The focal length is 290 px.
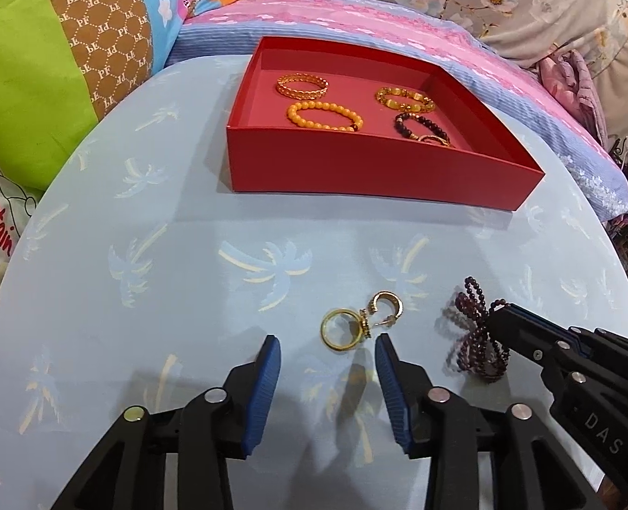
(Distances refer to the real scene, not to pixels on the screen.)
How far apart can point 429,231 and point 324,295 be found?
0.089m

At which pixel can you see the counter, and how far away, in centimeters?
[140,290], 13.3 centimeters

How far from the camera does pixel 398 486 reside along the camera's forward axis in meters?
0.095

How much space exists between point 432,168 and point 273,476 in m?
0.195

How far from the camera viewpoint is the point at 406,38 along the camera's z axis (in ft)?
1.518

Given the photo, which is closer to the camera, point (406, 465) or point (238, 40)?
point (406, 465)

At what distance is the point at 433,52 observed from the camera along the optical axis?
1.394 ft

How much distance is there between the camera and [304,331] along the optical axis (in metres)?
0.135

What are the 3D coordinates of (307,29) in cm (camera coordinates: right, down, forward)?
(-1.4, -37.3, 36.5)

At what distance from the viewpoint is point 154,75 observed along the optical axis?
0.972ft

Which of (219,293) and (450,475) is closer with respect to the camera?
(450,475)

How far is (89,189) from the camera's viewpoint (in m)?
0.167

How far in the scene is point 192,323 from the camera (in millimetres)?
129

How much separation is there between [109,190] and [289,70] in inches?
10.31

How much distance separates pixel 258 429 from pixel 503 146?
29.2 cm

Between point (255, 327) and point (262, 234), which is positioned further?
point (262, 234)

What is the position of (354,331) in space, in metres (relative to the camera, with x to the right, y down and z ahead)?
(0.020, 0.038, 0.138)

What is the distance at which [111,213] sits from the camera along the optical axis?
0.517 feet
